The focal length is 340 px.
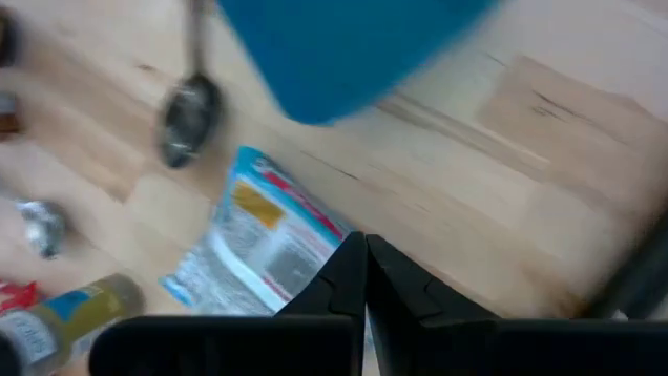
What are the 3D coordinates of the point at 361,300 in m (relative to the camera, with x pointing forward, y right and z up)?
(0.064, 0.005, -0.021)

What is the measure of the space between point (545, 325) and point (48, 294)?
0.38m

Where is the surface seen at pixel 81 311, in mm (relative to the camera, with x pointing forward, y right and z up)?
(226, -169, -83)

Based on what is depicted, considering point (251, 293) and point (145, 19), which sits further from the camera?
point (145, 19)

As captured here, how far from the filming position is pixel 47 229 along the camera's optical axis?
0.26m

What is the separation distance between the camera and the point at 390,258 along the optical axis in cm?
8.4

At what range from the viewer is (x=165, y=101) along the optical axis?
0.25 meters

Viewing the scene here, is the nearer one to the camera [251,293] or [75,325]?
[251,293]

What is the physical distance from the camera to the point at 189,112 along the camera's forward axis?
21.8cm

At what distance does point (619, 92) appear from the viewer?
183 mm

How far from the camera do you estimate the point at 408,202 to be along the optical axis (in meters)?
0.21

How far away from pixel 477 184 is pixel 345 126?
88mm

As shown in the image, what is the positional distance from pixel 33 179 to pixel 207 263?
0.640 ft

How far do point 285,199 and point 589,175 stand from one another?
17.3 cm

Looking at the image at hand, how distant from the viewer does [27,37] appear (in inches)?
10.55

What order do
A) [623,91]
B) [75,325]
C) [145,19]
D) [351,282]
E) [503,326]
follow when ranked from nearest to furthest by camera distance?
[503,326] → [351,282] → [623,91] → [75,325] → [145,19]

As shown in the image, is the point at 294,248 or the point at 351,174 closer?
the point at 294,248

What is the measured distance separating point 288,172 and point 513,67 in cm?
14.9

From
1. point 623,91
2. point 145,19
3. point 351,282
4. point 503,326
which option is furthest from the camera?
point 145,19

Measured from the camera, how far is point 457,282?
212 mm

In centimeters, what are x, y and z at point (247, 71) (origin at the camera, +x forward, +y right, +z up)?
(23.0, -5.8, 7.8)

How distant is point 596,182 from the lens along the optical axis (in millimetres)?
190

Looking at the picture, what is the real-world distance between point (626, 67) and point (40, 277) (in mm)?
445
